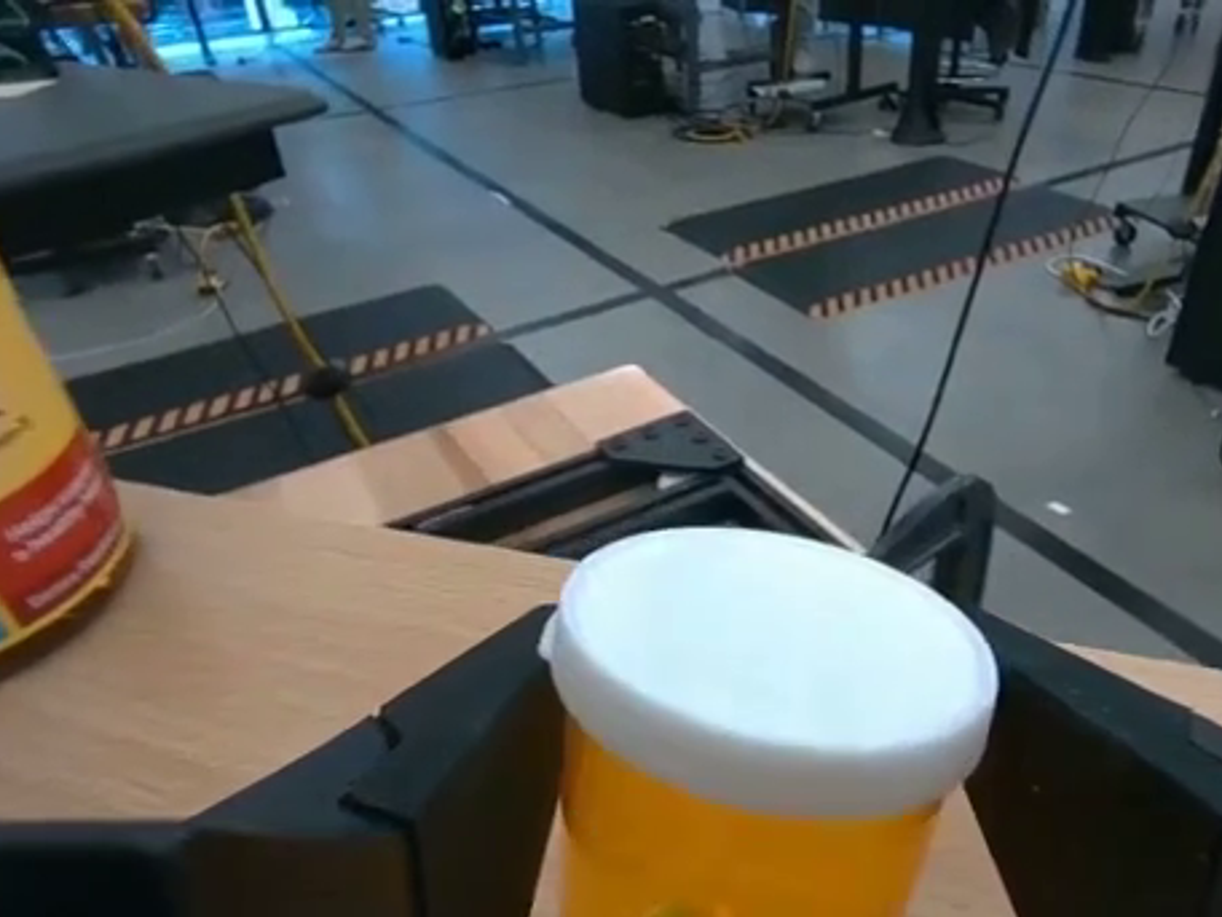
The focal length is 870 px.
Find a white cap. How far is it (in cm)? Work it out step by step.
Pixel: (770, 668)
Edge pixels: (552, 622), (988, 724)
Span in pixels = √((988 - 552)² + (724 - 622)²) = 448 px
Physical span ≈ 4.1 cm
Distance from the camera = focal length · physical span / span in pixels = 870 · 4.1 / 448 = 8.0 cm
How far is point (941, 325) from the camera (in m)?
2.434
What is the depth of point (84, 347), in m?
2.477
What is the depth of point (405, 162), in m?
4.034
